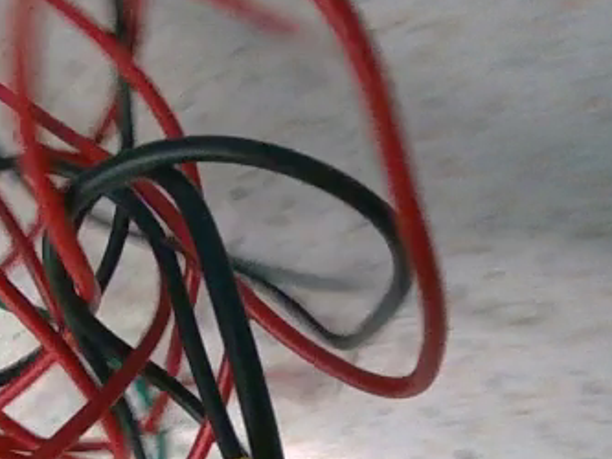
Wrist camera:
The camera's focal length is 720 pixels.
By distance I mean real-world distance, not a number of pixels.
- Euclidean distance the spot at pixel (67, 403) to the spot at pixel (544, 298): 13.4 centimetres
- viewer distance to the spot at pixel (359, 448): 17.1 centimetres
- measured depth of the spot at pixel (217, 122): 17.6 centimetres
